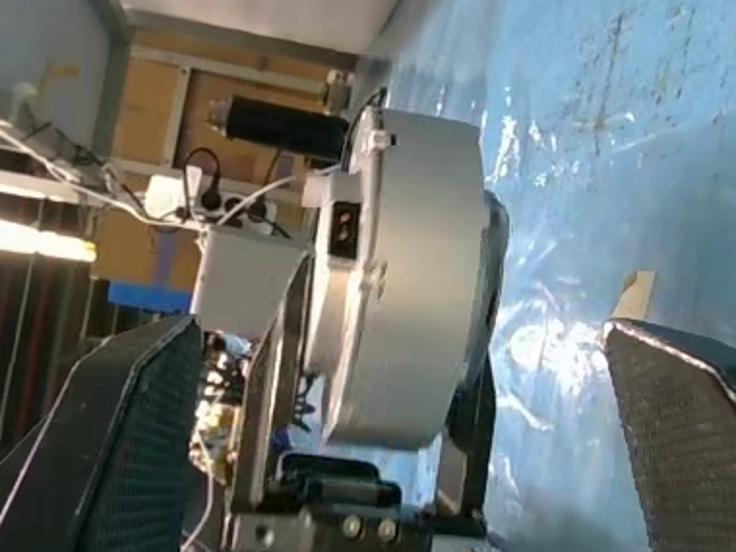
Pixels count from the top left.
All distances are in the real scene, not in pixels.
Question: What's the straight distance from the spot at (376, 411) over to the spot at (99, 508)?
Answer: around 10.4 centimeters

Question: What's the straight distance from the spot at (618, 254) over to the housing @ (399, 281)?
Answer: around 13.7 centimeters

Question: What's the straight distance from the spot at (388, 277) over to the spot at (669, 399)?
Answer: around 6.4 centimeters

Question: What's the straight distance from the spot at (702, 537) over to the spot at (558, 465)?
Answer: around 19.5 centimeters

